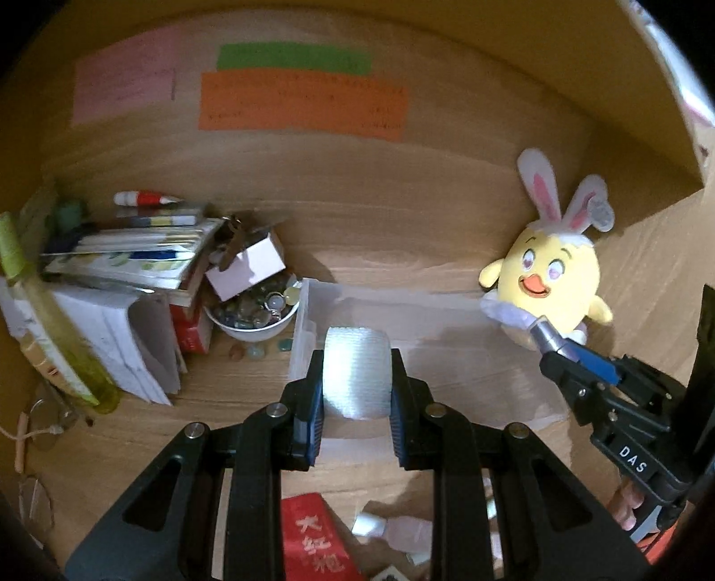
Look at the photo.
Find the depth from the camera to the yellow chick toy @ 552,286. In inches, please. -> around 11.0 in
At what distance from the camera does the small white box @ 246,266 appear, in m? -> around 0.237 m
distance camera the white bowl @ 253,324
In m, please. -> around 0.245 m
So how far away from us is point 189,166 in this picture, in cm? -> around 22.6 cm
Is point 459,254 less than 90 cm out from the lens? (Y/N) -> Y
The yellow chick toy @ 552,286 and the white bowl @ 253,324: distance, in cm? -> around 34.5 cm
